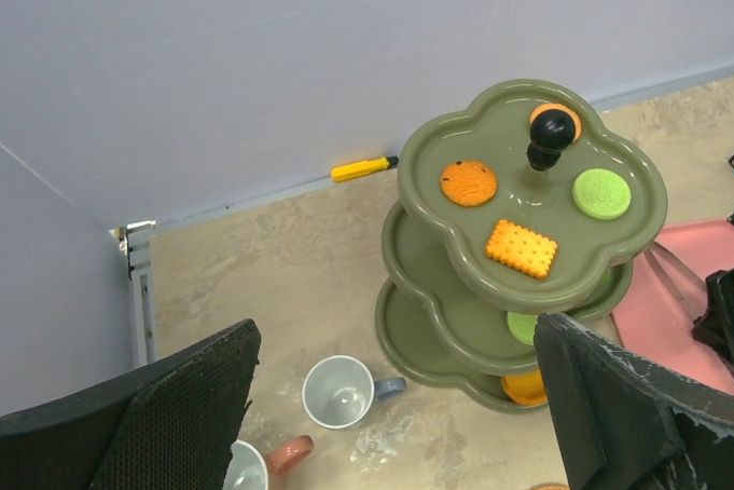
the green pastry breadth (mm): 45
the stand distance from viewpoint (mm): 374
